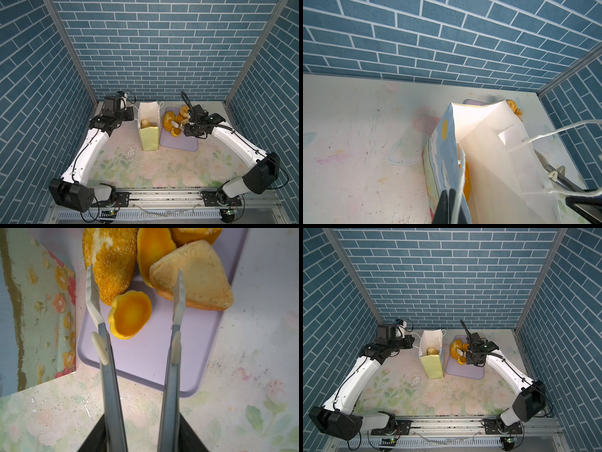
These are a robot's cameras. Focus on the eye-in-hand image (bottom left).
How do I reposition the tool tip sideways and up or down so it's aimed at the pale triangular turnover at (200, 276)?

right by 0.100 m; up by 0.089 m

the depth at the pale triangular turnover at (200, 276)?

0.204 m

